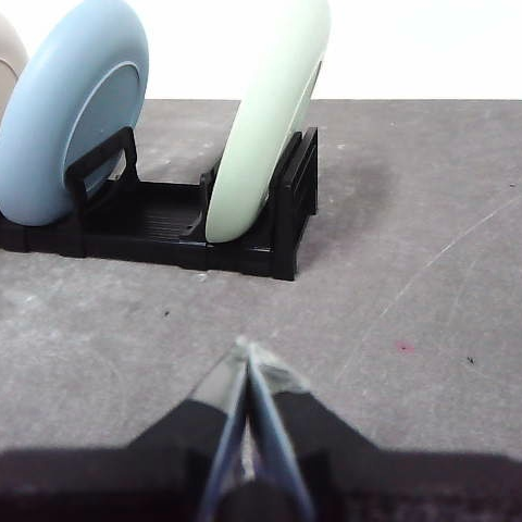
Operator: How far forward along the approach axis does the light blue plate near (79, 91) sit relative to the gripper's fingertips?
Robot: 24 cm
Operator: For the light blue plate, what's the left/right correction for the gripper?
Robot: Left 11 cm
